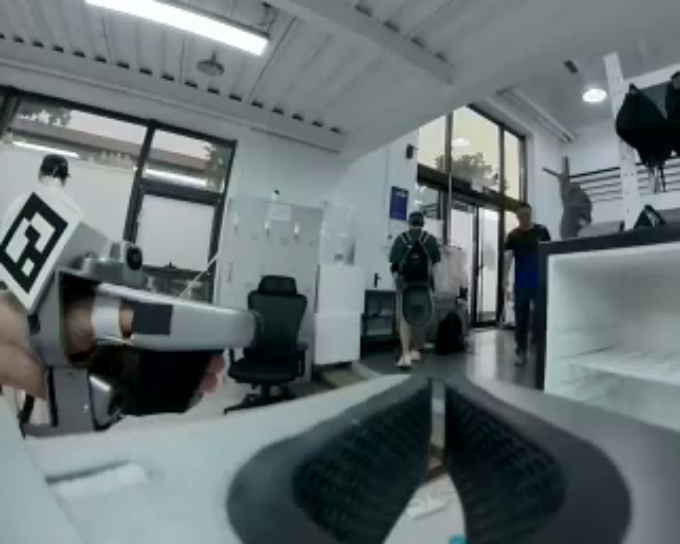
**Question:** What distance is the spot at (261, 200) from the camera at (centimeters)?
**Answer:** Estimated at 315.7cm.

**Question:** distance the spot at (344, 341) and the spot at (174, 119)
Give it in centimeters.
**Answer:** Looks like 302.2cm.

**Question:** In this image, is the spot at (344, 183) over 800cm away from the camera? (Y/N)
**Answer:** N.

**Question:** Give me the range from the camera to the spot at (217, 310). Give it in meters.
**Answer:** Around 0.215m.

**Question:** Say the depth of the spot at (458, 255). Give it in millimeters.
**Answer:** Roughly 4799mm.

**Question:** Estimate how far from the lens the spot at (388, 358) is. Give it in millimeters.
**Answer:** Somewhere near 3726mm.

